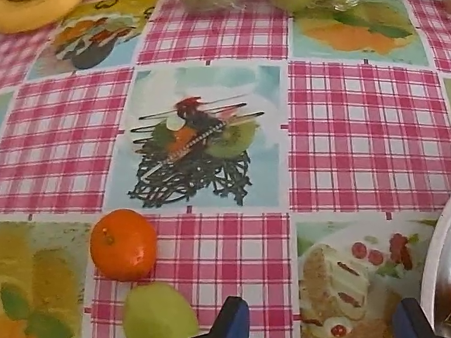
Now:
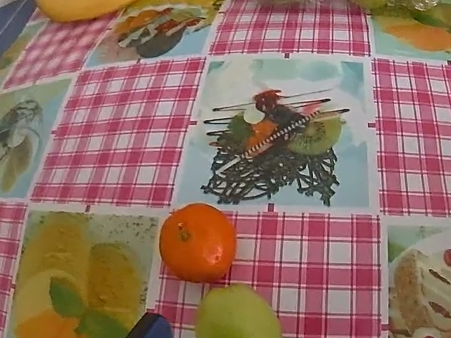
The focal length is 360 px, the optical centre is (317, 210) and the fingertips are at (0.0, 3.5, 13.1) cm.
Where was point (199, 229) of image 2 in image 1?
[121, 233]
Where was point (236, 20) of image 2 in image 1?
[163, 28]
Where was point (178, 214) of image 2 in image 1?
[104, 220]
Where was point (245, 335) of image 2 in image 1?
[163, 328]
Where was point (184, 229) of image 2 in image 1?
[108, 234]
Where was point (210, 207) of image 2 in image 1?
[132, 212]
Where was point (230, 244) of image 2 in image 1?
[150, 245]
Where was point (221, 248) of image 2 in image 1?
[142, 249]
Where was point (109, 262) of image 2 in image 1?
[50, 267]
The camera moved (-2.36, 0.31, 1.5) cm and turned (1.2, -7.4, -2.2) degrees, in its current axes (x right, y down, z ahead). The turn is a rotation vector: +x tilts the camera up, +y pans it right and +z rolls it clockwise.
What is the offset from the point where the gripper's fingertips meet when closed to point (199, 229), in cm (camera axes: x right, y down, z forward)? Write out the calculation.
Same point in image 1: (121, 233)
Lens distortion: too large to triangulate
Depth ≈ 16.0 cm
Right of the camera ≈ -5.5 cm
Down from the camera ≈ 0.9 cm
Offset = (right, down, depth) − fingertips = (-5.5, 0.9, 16.0) − (0.0, 3.5, 13.1) = (-5.5, -2.6, 2.9) cm
Between the fingers? no
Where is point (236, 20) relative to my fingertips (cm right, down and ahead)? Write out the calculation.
Same point in image 1: (163, 28)
Lens distortion: too large to triangulate
Depth ≈ 26.2 cm
Right of the camera ≈ -6.8 cm
Down from the camera ≈ -15.7 cm
Offset = (right, down, depth) − fingertips = (-6.8, -15.7, 26.2) − (0.0, 3.5, 13.1) = (-6.8, -19.2, 13.1) cm
Between the fingers? no
